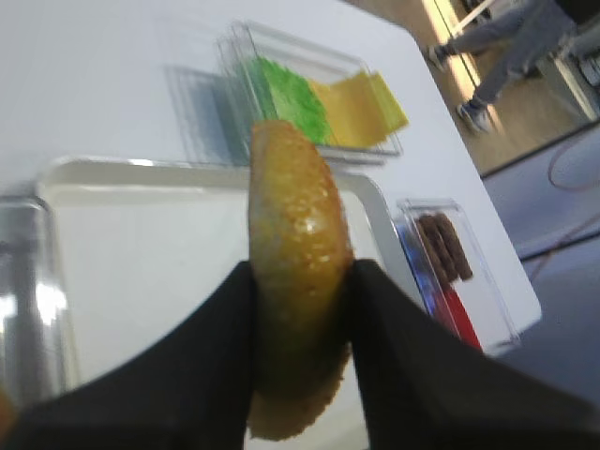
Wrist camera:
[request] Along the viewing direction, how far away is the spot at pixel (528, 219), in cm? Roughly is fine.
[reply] I'd say 151cm.
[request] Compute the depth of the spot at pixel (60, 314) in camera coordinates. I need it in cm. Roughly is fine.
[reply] The depth is 27cm.
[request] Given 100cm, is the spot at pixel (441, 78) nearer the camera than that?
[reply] Nope
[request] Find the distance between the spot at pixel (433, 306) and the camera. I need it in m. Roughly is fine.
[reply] Close to 0.49m.
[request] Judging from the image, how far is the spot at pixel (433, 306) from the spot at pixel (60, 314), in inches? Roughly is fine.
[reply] I get 14in.
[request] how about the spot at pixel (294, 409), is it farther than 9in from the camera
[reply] Nope
